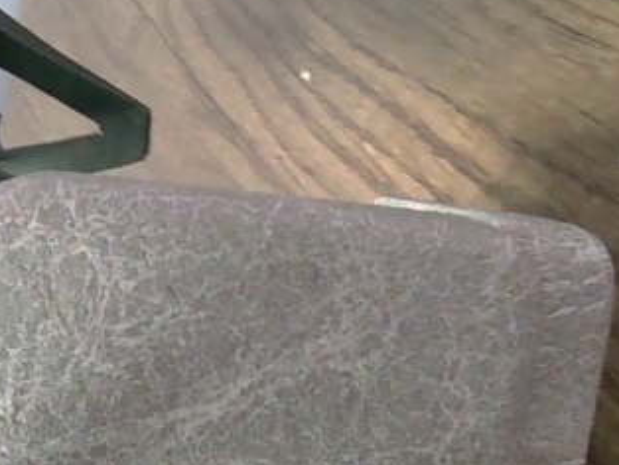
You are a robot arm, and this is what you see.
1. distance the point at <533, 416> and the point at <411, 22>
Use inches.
~5.4 in
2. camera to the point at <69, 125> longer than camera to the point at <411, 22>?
yes
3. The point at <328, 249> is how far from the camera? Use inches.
~3.2 in
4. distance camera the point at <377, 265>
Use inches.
~3.2 in
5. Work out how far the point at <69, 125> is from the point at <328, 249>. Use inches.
~15.7 in
